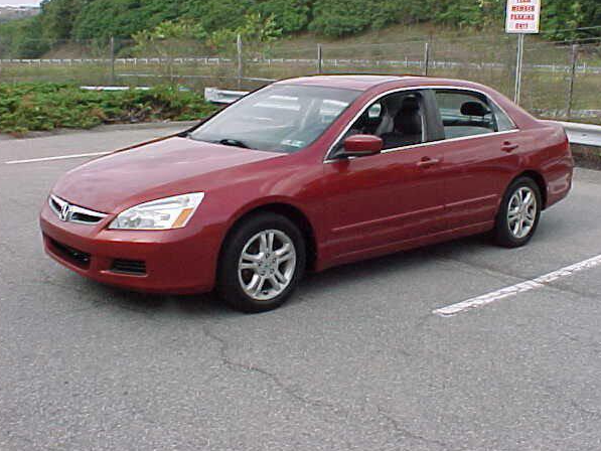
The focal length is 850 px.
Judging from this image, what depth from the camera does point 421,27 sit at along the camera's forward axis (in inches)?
2612

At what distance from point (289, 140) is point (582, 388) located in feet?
8.87

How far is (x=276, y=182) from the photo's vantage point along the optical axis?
5.66m

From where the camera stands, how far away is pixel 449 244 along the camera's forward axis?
771 cm

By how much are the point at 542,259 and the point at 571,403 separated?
299 centimetres

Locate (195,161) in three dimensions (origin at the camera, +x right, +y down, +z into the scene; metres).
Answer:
(-0.72, -0.44, 5.87)

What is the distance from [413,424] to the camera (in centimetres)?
409

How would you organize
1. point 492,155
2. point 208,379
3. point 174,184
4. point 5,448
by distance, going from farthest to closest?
1. point 492,155
2. point 174,184
3. point 208,379
4. point 5,448

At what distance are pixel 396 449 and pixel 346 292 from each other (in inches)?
94.0

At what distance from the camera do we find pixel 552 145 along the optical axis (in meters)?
7.76

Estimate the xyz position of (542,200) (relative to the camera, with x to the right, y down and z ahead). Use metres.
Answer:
(2.23, -0.23, 7.81)

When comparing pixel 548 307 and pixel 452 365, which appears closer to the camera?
pixel 452 365

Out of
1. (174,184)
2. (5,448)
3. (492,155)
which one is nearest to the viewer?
(5,448)

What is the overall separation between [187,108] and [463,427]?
14813mm

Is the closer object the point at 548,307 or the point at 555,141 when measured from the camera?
the point at 548,307

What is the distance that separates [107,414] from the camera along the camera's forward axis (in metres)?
4.11

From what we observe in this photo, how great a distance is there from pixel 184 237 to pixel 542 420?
236cm

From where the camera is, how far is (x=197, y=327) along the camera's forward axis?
5.33m

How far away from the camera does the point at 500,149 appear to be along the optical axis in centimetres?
723

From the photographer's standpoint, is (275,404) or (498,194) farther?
(498,194)

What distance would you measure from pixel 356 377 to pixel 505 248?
333 centimetres

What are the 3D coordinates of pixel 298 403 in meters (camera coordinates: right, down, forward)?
(-0.01, 0.90, 4.29)

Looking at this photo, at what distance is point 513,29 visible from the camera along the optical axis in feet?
45.5
